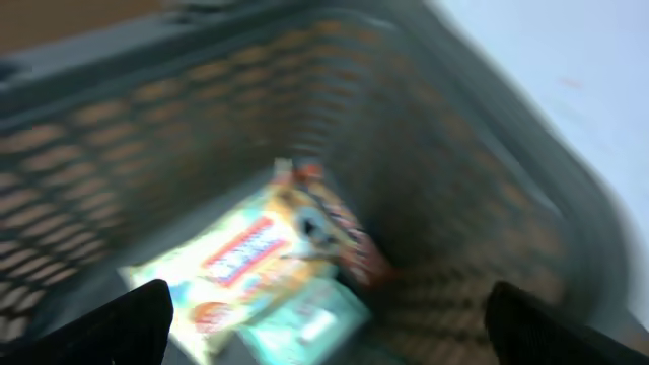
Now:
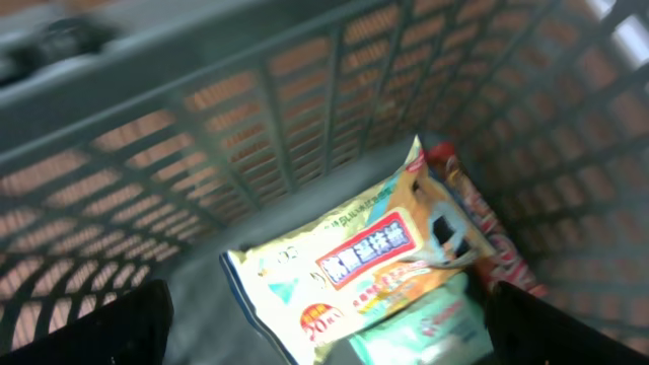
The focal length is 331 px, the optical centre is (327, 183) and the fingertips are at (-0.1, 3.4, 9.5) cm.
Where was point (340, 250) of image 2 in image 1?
[224, 253]
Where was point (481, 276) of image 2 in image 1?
[346, 264]
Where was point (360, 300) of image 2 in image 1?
[247, 294]
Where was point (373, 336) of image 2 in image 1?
[260, 322]
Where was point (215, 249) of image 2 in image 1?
[114, 268]
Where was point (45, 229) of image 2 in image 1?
out of view
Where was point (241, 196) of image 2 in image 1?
[136, 218]
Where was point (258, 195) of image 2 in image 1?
[151, 215]
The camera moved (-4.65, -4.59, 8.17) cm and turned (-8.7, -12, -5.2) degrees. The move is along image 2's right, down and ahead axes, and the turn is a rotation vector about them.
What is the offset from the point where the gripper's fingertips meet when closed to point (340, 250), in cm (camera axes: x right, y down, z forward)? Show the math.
In image 1: (224, 253)
Lens distortion: small
Without the rotation = (224, 253) rotated by (8.7, 12, 5.2) degrees = (294, 194)
Shift in y = 194 - 250 = -56 px
Pixels from centre = 194 - 183 = 11 px
Depth = (focal length * move down - pixels from centre * move ahead) / shift = (331 * (-4.59) - 11 * 8.17) / (-56) = (-1519.29 - 89.87) / (-56) = -1609.16 / (-56) = 28.7 cm
Right of the camera = (x - centre x) * depth / focal length = (340 - 327) * 28.7 / 331 = 1.1 cm
Down from the camera = (y - centre y) * depth / focal length = (250 - 183) * 28.7 / 331 = 5.8 cm
From the fingertips = (right, down, depth) - fingertips = (1.1, 5.8, 28.7) - (-0.1, 3.4, 9.5) = (1.2, 2.4, 19.2) cm
Between the fingers? no
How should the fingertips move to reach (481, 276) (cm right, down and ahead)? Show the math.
In image 1: (346, 264)
Lens distortion: small
Without the rotation = (346, 264) rotated by (8.7, 12, 5.2) degrees = (411, 218)
Shift in x = 411 - 481 = -70 px
Pixels from centre = 411 - 327 = 84 px
Depth = (focal length * move right - pixels from centre * move ahead) / shift = (331 * (-4.65) - 84 * 8.17) / (-70) = (-1539.15 - 686.28) / (-70) = -2225.43 / (-70) = 31.8 cm
Right of the camera ~ 15.0 cm
Down from the camera ~ 9.1 cm
From the fingertips = (right, down, depth) - fingertips = (15.0, 9.1, 31.8) - (-0.1, 3.4, 9.5) = (15.1, 5.7, 22.3) cm
Between the fingers? no
